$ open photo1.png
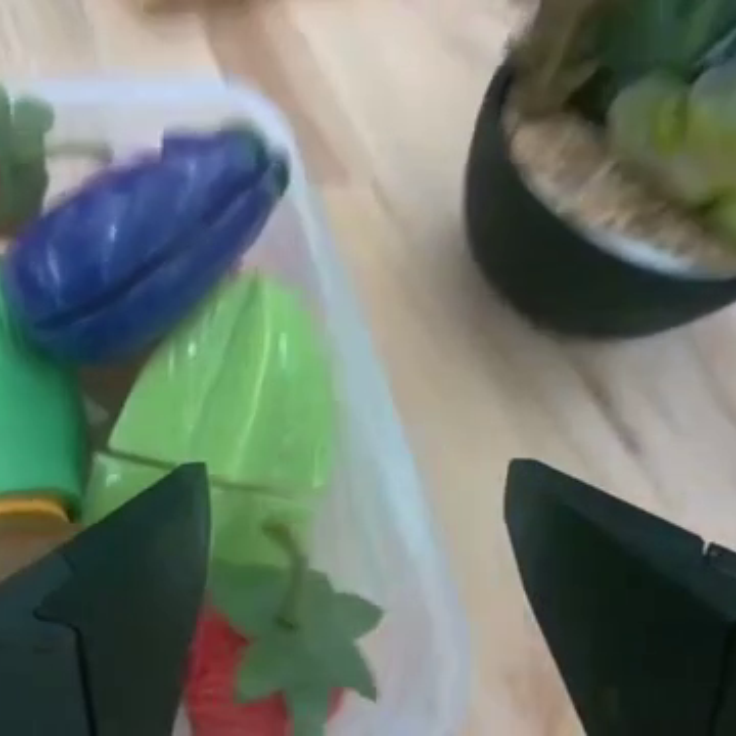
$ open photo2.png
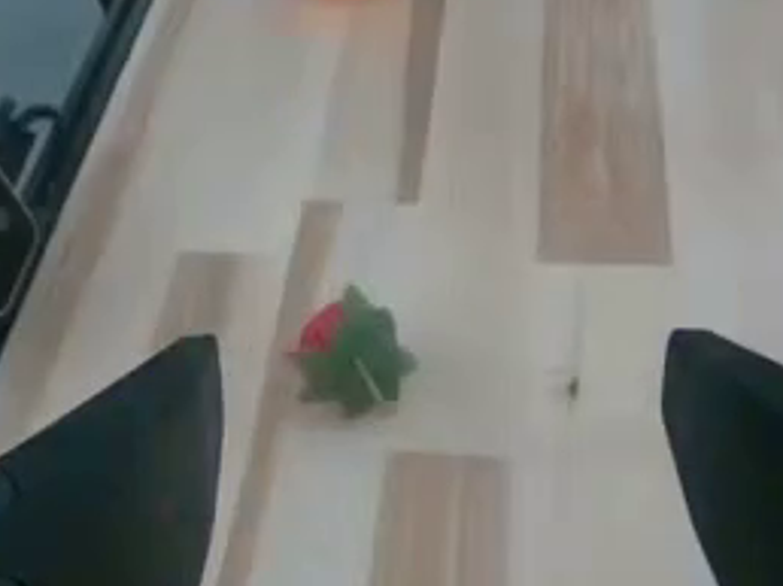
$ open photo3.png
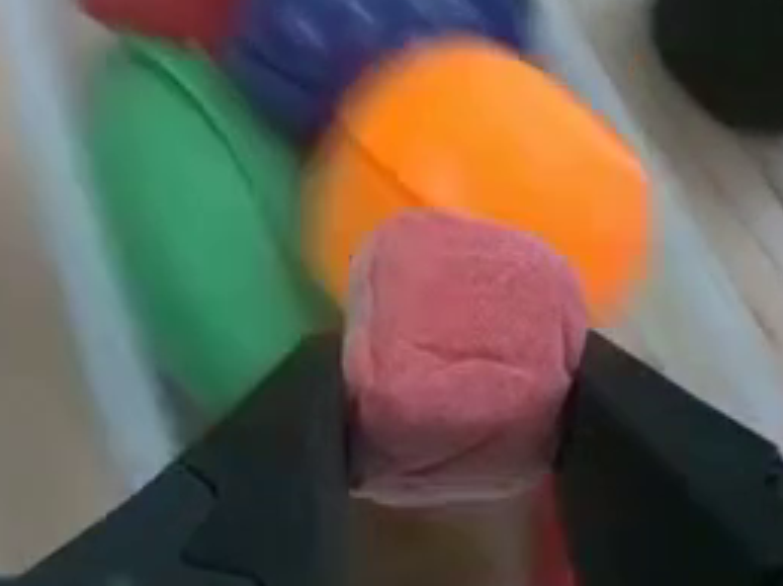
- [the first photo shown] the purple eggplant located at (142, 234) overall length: 6.9cm
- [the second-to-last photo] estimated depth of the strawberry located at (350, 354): 30.0cm
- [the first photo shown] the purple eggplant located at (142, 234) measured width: 3.4cm
